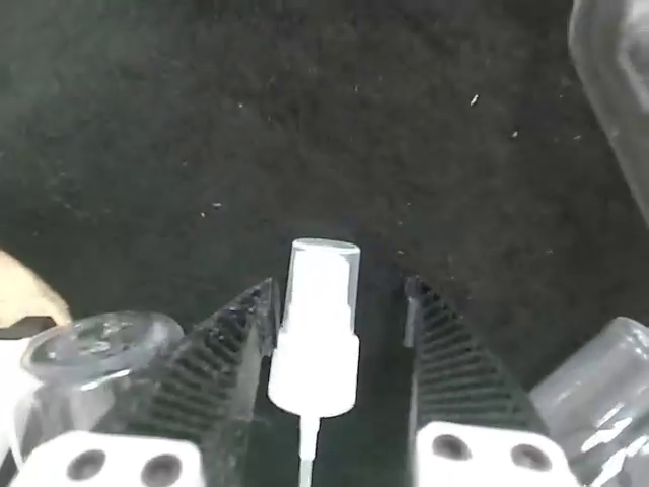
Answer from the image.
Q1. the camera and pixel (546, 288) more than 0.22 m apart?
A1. No.

